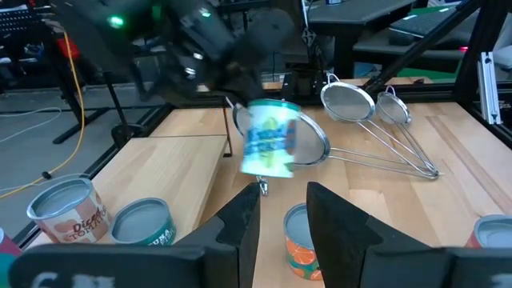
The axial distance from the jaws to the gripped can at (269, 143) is 16.6 centimetres.
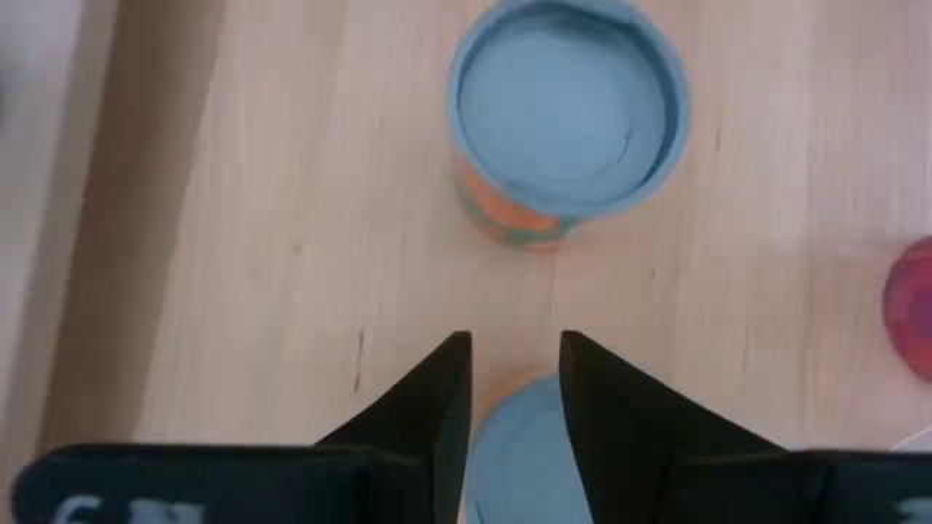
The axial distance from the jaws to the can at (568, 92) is 4.3 centimetres.
